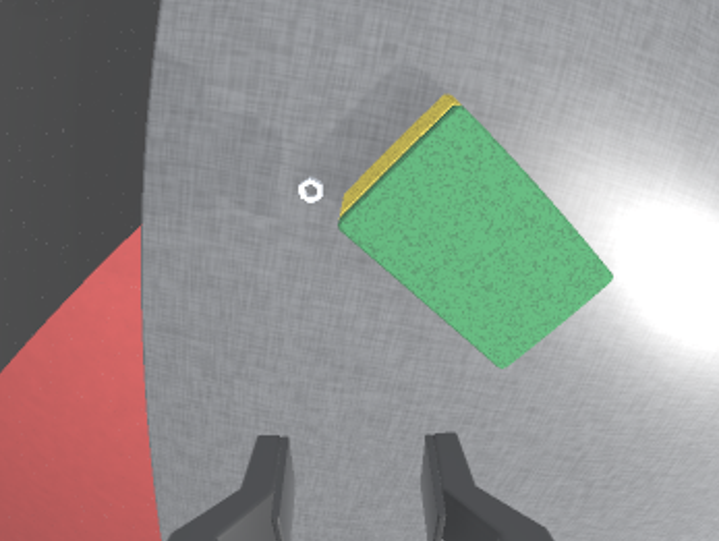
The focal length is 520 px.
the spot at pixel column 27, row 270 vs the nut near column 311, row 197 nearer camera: The nut near column 311, row 197.
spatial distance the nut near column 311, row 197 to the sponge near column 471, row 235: 74mm.
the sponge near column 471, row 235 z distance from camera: 199mm.
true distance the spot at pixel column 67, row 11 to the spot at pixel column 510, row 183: 717mm.
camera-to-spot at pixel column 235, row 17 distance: 197mm.
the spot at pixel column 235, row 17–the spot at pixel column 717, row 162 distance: 240mm.
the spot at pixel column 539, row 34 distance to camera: 195mm.
